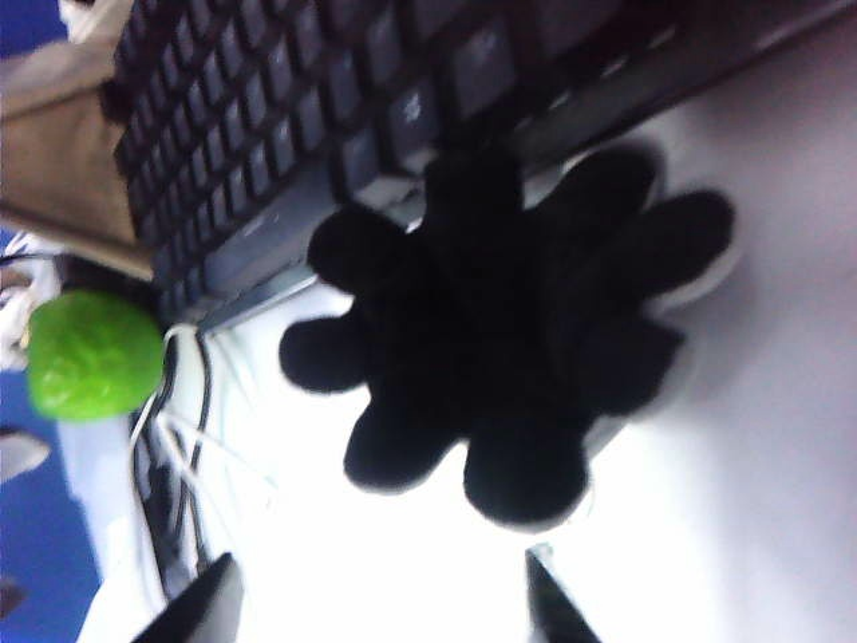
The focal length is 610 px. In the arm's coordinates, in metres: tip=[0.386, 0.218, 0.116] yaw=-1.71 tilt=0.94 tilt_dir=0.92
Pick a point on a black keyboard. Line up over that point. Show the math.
Black keyboard: pixel (277, 113)
Spot straight below the gripper: (661, 450)
Gap right in the image ≈ -0.103 m
Gap up in the image ≈ 0.086 m
Image right, in the arm's axes = (cos(yaw), sin(yaw)) = (cos(-1.71), sin(-1.71)) = (-0.139, -0.990)
Image up, in the arm's axes = (-sin(yaw), cos(yaw)) = (0.990, -0.139)
Move = gap right × image right + gap up × image up = -0.103 × (-0.139, -0.990) + 0.086 × (0.990, -0.139) = (0.099, 0.090) m
Target = tip + move = (0.386, 0.218) + (0.099, 0.090) = (0.485, 0.308) m
Distance to move = √(0.099² + 0.090²) = 0.134 m
Lined up before the move (within 0.02 m)? 0.134 ≥ 0.02, so no
